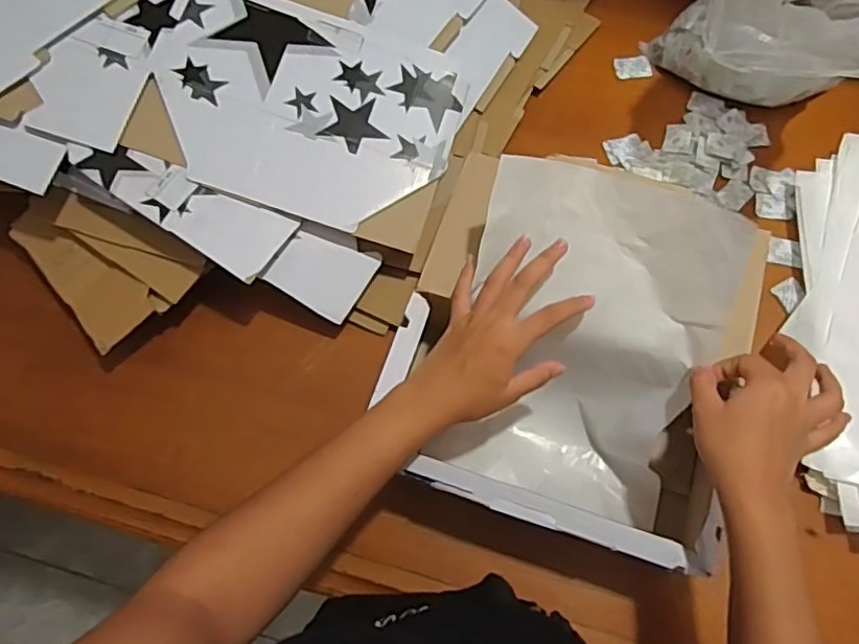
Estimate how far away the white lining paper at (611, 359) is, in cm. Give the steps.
Endpoints: (693, 192), (599, 513)
Real span ≈ 28.1 cm
Apparent span = √((693 - 599)² + (513 - 192)²) = 334 px
Focal length ≈ 620 px
Distance = focal length × real span / apparent span = 620 × 28.1 / 334 = 52.2 cm
